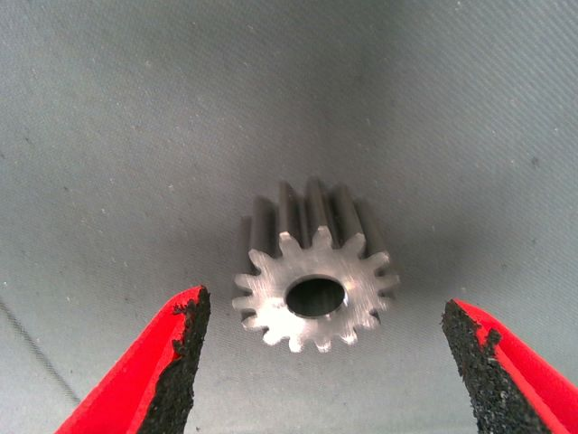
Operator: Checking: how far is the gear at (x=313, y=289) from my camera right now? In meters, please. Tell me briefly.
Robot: From where the picture was taken, the gear at (x=313, y=289) is about 0.087 m away.
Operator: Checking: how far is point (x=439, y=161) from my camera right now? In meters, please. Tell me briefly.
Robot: From where the picture was taken, point (x=439, y=161) is about 0.094 m away.
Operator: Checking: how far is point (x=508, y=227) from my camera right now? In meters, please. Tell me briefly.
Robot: From where the picture was taken, point (x=508, y=227) is about 0.108 m away.
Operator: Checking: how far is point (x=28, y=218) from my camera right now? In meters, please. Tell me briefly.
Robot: From where the picture was taken, point (x=28, y=218) is about 0.096 m away.
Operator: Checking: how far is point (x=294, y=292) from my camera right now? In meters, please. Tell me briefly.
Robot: From where the picture was taken, point (x=294, y=292) is about 0.085 m away.
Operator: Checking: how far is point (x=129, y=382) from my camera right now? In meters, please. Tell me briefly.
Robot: From where the picture was taken, point (x=129, y=382) is about 0.062 m away.
